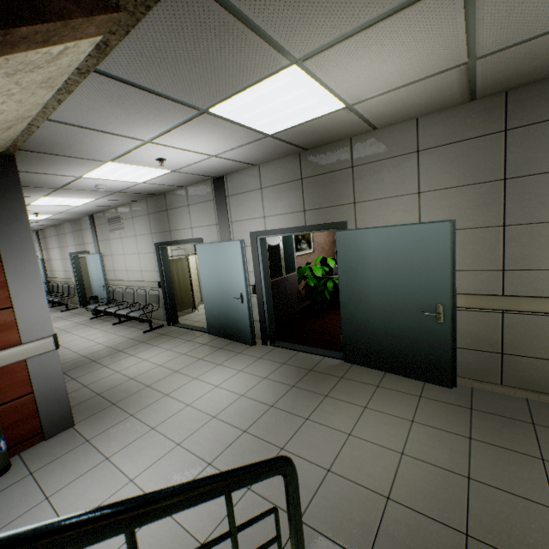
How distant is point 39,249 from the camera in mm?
12758

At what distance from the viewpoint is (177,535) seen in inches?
79.1

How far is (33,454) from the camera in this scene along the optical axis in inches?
118

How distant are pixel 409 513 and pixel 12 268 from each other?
14.2ft

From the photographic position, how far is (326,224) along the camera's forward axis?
415 centimetres

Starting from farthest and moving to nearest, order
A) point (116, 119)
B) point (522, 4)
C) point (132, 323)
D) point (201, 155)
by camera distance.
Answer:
1. point (132, 323)
2. point (201, 155)
3. point (116, 119)
4. point (522, 4)

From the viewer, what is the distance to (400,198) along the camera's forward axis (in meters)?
3.52

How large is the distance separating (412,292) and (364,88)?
233 cm

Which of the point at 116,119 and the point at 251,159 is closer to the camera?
the point at 116,119

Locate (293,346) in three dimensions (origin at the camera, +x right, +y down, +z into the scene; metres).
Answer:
(0.36, 1.33, 5.09)

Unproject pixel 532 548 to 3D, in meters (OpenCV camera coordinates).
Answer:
(1.62, 1.72, 1.72)

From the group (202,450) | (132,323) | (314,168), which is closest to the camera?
(202,450)

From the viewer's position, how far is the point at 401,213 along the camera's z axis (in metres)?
3.55

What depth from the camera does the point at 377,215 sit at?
3719 millimetres

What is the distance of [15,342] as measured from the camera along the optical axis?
9.84 feet

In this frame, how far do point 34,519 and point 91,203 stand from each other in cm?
641

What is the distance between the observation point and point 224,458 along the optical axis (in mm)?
2674

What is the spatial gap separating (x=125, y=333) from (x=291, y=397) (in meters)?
5.26

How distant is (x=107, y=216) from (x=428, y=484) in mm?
9346

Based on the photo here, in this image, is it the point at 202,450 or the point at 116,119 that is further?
the point at 202,450

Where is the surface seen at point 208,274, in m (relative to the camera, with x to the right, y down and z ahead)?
(-1.38, 0.01, 5.79)

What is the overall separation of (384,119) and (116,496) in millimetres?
4644

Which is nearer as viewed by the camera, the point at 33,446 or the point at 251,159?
the point at 33,446
